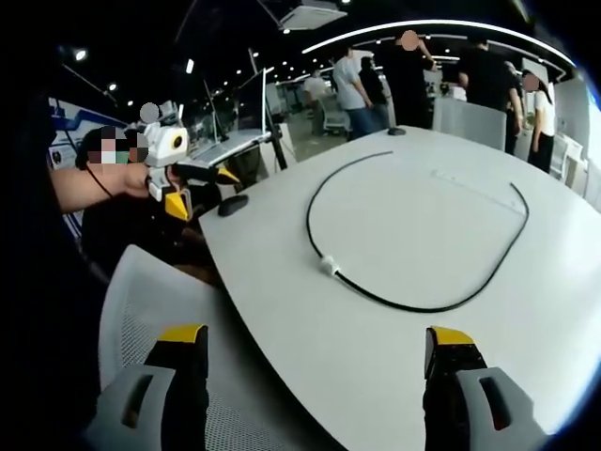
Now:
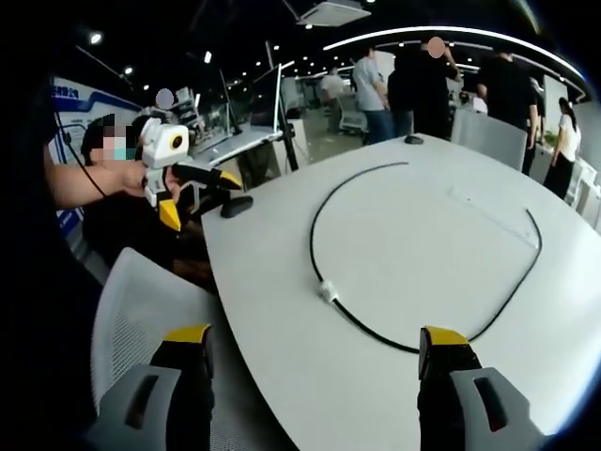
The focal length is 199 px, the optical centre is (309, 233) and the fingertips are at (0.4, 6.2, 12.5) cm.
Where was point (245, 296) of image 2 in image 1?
[249, 281]
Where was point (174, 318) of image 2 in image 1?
[179, 312]
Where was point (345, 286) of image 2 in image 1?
[345, 261]
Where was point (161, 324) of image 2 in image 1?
[166, 318]
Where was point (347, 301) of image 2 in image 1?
[349, 272]
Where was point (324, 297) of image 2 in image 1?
[326, 272]
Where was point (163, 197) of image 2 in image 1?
[169, 191]
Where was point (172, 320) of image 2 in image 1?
[177, 314]
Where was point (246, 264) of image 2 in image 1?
[247, 253]
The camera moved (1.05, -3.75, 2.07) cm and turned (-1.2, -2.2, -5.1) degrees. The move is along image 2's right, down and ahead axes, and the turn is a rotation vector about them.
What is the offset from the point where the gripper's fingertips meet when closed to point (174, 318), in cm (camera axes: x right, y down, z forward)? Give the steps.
Match in image 1: (179, 312)
Lens distortion: too large to triangulate
Estimated depth ≈ 25.0 cm
Right of the camera ≈ -22.2 cm
Down from the camera ≈ 14.0 cm
From the fingertips = (right, down, depth) - fingertips = (-22.2, 14.0, 25.0) - (0.4, 6.2, 12.5) = (-22.6, 7.8, 12.5) cm
Is that point where the fingertips would close? no
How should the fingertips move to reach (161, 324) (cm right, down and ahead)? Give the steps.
Match in image 1: (166, 318)
Lens distortion: too large to triangulate
Estimated depth ≈ 21.8 cm
Right of the camera ≈ -22.7 cm
Down from the camera ≈ 13.9 cm
From the fingertips = (right, down, depth) - fingertips = (-22.7, 13.9, 21.8) - (0.4, 6.2, 12.5) = (-23.1, 7.7, 9.3) cm
Is that point where the fingertips would close? no
